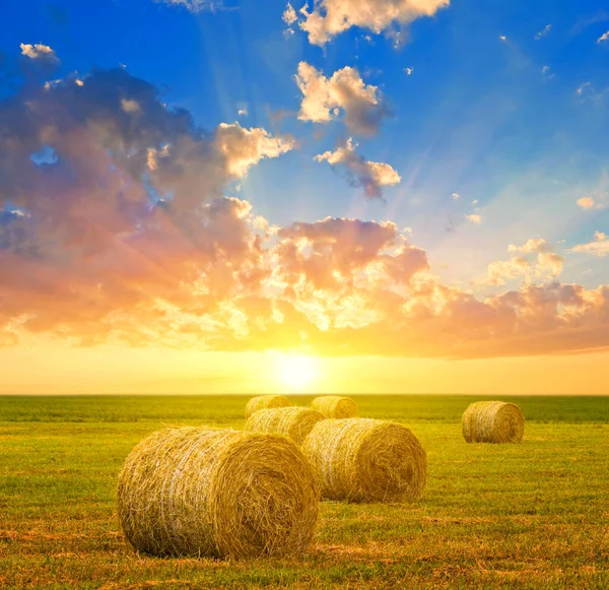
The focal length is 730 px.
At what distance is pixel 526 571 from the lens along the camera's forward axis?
9.72 meters

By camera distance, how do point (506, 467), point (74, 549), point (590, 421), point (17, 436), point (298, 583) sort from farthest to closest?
point (590, 421), point (17, 436), point (506, 467), point (74, 549), point (298, 583)

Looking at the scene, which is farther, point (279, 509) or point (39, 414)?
point (39, 414)

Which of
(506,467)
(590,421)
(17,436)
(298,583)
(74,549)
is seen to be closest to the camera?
(298,583)

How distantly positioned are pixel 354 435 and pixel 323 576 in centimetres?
770

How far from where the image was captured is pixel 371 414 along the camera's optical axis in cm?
6109

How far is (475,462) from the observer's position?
23.2m

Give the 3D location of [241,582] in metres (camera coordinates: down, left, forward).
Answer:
(3.49, 0.77, 8.92)

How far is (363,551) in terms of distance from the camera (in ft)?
35.0

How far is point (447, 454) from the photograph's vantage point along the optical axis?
25.8 metres

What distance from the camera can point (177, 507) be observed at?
34.0ft

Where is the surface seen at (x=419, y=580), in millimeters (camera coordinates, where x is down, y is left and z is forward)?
(3588, -1449, 9234)

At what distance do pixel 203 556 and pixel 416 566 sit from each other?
295cm

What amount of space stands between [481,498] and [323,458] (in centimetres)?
357

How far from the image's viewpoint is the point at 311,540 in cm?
1128

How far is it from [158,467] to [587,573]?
6022 millimetres

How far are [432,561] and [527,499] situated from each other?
6.56m

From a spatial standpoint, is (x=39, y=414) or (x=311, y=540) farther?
(x=39, y=414)

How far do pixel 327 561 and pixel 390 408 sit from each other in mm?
65974

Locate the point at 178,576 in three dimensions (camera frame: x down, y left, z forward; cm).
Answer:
(351, 158, 916)

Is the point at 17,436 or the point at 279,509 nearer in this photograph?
the point at 279,509

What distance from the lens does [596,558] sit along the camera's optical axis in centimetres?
1056

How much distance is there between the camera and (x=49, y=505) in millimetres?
15188
